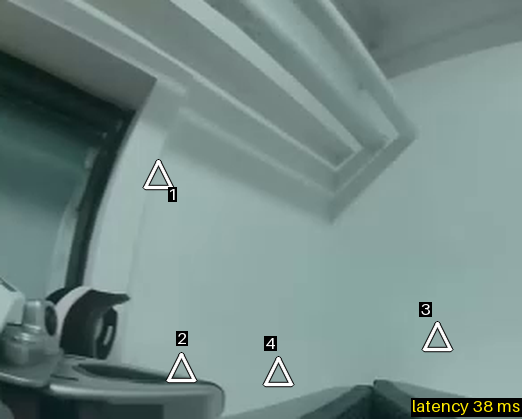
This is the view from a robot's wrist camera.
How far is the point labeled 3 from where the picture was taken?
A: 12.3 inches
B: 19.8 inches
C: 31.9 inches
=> C
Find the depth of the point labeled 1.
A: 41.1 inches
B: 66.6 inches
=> A
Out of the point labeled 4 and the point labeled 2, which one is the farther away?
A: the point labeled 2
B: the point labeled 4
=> B
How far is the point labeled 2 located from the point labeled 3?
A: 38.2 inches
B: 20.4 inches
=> A
